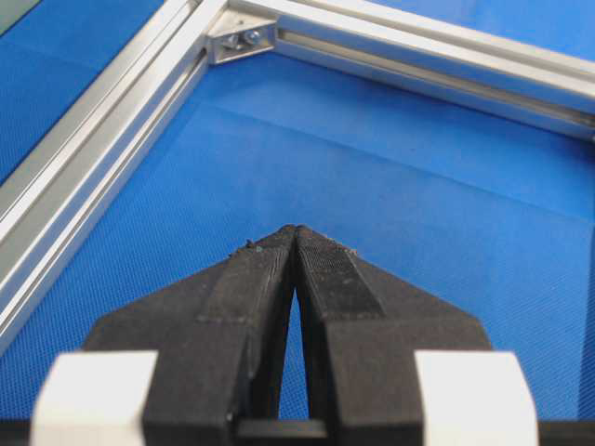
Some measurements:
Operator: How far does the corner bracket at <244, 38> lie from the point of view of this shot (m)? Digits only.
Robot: 0.322
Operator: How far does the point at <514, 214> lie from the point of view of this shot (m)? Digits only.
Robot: 0.277
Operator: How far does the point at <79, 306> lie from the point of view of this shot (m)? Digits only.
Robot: 0.235
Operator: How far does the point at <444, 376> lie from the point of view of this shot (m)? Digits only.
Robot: 0.066
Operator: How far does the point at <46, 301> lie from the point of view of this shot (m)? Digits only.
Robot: 0.235
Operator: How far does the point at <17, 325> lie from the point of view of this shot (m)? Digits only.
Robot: 0.223
